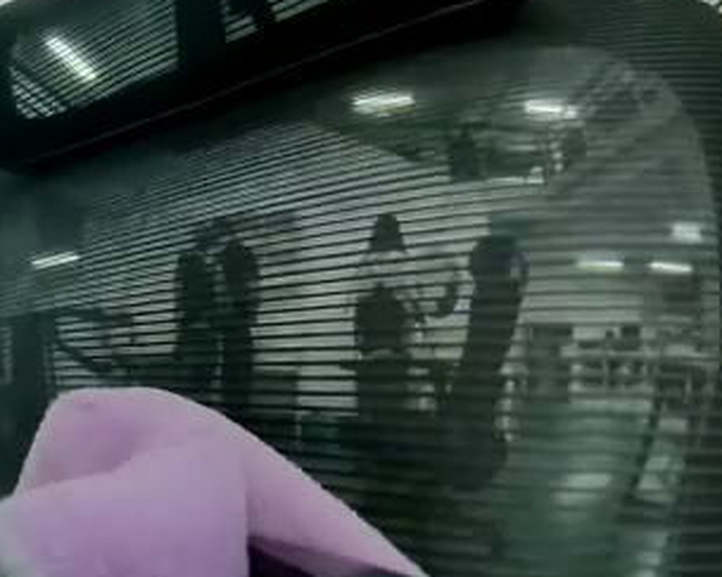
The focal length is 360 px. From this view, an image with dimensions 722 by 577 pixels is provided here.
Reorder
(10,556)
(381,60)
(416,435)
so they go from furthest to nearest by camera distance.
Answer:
(381,60)
(416,435)
(10,556)

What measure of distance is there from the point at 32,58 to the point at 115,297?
186 millimetres

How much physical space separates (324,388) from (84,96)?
8.36 inches

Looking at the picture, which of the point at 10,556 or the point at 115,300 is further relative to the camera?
the point at 115,300

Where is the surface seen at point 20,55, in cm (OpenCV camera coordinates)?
(-19.8, -17.3, 15.2)

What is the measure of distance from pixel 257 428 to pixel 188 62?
0.176 meters

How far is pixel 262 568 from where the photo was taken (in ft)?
0.216

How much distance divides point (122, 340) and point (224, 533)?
0.106 meters

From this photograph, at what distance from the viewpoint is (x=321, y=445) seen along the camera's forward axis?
0.111 m

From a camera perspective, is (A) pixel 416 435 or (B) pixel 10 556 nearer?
(B) pixel 10 556

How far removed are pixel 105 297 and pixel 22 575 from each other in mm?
135

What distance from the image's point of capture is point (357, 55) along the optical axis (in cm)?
15.4

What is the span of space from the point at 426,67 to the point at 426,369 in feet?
0.384

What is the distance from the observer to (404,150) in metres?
0.142

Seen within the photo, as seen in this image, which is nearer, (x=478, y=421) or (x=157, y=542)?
(x=157, y=542)

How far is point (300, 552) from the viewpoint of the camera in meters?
0.073

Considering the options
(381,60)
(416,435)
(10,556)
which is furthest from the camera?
(381,60)

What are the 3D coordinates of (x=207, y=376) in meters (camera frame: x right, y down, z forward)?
(-0.056, 0.032, 0.123)

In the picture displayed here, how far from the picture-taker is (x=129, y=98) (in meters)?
0.163

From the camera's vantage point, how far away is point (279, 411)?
116 millimetres

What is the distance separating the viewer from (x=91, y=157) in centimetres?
17.2

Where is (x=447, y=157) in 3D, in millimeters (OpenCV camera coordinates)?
(32, -47, 138)

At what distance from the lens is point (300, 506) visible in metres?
0.082
